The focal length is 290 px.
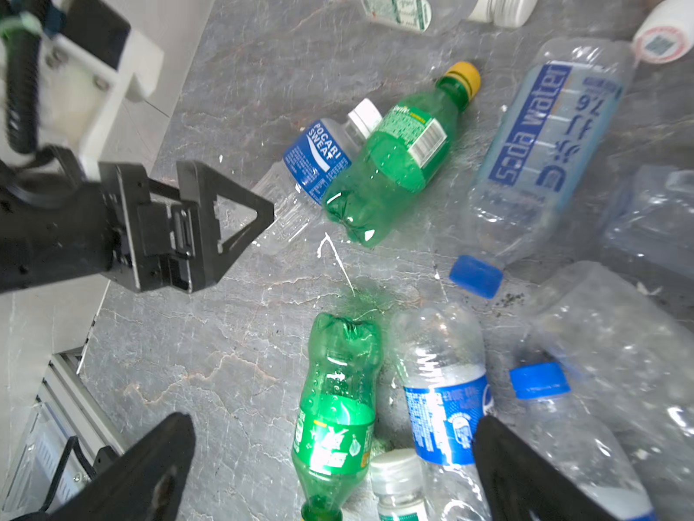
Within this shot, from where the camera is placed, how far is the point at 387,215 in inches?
8.87

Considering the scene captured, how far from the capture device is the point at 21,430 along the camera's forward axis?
1.551ft

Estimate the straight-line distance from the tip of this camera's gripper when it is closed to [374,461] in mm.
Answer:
154

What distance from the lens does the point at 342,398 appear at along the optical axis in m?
0.21

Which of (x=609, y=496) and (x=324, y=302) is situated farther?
(x=324, y=302)

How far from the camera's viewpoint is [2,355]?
0.43m

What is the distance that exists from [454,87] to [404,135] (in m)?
0.07

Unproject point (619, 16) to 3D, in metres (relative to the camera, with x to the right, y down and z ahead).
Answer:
(0.205, -0.172, 0.232)

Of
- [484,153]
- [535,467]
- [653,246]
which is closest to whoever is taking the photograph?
[535,467]

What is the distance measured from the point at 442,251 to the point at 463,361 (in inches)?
3.83

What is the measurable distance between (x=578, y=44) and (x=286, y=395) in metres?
0.34

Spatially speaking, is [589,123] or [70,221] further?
[589,123]

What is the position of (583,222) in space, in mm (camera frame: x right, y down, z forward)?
(169, -25, 219)

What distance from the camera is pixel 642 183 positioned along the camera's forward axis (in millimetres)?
171

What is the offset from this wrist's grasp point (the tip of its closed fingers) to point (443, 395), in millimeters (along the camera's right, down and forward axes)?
(64, 27, 87)

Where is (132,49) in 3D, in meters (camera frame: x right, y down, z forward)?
(-0.122, -0.113, 0.160)

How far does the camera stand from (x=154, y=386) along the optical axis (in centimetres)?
36.7

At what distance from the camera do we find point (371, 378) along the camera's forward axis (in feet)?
0.74

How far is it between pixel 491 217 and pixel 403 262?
0.291 feet

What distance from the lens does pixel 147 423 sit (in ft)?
1.18

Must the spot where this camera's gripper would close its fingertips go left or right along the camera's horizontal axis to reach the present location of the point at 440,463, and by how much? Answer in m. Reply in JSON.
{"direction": "right", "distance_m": 0.062}

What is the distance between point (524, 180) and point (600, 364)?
0.338ft

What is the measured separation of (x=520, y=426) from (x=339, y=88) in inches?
13.16

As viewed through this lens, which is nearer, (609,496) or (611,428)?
(609,496)

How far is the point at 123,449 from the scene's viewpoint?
0.37 metres

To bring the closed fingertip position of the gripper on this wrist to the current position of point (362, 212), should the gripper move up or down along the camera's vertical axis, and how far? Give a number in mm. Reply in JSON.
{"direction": "up", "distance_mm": 84}

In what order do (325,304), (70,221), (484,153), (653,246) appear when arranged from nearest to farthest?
(70,221)
(653,246)
(484,153)
(325,304)
